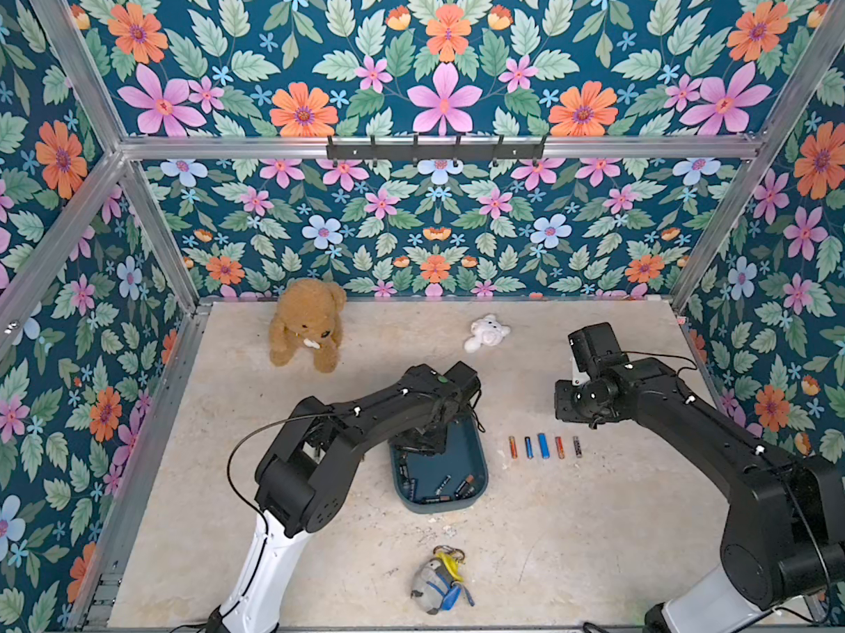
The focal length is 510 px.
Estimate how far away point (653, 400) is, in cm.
60.3
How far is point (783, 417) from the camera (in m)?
0.939
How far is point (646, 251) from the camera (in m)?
1.166
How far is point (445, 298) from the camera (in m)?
1.261
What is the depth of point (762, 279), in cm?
98.0
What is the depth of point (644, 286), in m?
1.242
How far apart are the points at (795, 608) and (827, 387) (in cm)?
35.7
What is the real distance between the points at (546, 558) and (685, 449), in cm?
38.3
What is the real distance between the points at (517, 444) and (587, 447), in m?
0.136
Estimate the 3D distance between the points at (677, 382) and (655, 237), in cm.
63.1
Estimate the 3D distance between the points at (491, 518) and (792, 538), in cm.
50.1
